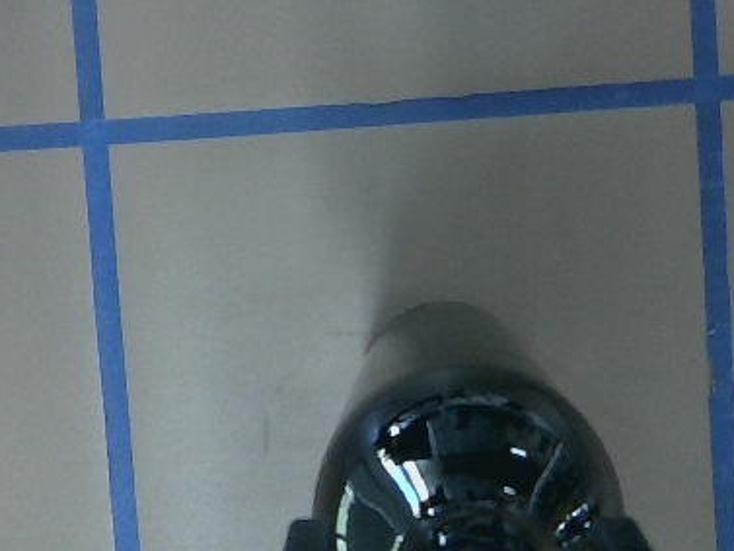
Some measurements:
Operator: Are the camera and the surface at (341, 476) separated by more than 6 inches?
a) No
b) Yes
Robot: b
Operator: In three-dimensional space, how far apart are the surface at (349, 152) and the surface at (57, 427)?
a) 22.4 inches
b) 42.2 inches
c) 6.3 inches
d) 11.9 inches
Robot: c
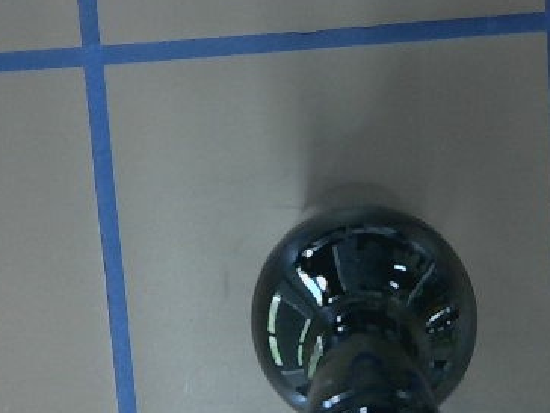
Operator: Are the camera and the surface at (316, 68) separated by more than 30 inches?
a) No
b) Yes
Robot: a
Operator: In three-dimensional space, how far apart are the surface at (316, 68) and the surface at (321, 309)?
a) 10.5 inches
b) 7.5 inches
Robot: b
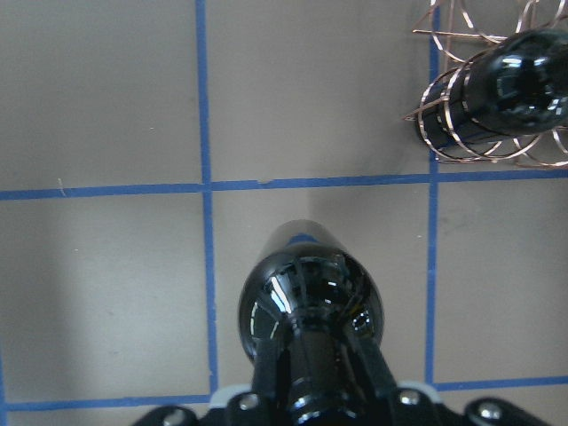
Operator: Are the camera and the surface at (3, 158) separated by more than 7 inches?
a) Yes
b) No
Robot: a
Operator: In three-dimensional space, how far apart are the surface at (298, 311) and the surface at (3, 158)?
a) 32.7 inches
b) 16.0 inches
c) 22.9 inches
d) 11.2 inches
Robot: b
